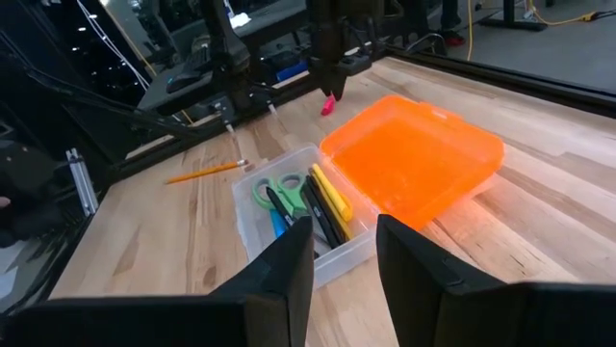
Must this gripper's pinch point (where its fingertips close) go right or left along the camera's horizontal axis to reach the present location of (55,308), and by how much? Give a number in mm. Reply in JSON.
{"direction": "left", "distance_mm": 39}

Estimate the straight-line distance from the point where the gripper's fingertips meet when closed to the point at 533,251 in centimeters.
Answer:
22.1

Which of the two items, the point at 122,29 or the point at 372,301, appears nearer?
the point at 372,301

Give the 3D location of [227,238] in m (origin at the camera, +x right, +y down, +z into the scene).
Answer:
(-0.111, 0.085, 0.401)

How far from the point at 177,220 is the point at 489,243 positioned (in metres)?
0.42

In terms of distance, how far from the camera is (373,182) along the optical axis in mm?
383

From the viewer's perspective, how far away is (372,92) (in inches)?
24.25

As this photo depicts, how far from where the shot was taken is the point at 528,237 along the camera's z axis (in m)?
0.26

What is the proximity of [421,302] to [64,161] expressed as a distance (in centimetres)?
81.8

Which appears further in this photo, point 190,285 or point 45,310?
point 190,285

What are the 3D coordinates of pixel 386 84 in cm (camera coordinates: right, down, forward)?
(14.5, -17.6, 62.2)

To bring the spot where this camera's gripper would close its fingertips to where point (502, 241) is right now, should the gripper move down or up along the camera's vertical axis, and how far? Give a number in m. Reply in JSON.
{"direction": "down", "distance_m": 0.040}

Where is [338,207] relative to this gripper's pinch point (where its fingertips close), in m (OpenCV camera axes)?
(0.017, 0.021, 0.241)

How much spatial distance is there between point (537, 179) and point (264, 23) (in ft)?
3.08

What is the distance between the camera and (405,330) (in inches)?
3.04

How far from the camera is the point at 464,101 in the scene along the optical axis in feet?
1.53

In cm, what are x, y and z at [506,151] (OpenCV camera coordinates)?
(21.8, -2.4, 35.0)

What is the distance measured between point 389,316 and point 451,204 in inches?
4.64

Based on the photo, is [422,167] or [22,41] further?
[22,41]

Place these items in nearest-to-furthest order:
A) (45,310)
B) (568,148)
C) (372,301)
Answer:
(45,310)
(372,301)
(568,148)

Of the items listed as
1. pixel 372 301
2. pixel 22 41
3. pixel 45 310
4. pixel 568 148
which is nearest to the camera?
pixel 45 310

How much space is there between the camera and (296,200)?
388 mm

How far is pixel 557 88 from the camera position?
1.265ft

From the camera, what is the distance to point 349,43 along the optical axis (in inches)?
23.35

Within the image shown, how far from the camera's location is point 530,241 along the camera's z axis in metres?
0.26

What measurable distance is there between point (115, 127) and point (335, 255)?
702 mm

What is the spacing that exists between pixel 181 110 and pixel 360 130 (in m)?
0.77
